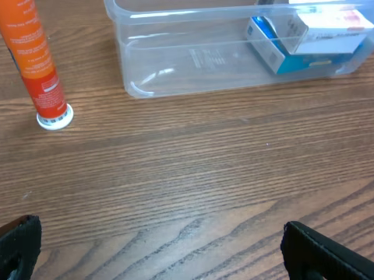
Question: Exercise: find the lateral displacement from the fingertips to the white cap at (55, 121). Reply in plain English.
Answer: I need to move sideways to line up with the white cap at (55, 121), and the move is 9.8 centimetres left.

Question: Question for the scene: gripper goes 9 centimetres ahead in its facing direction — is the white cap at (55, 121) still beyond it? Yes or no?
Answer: yes

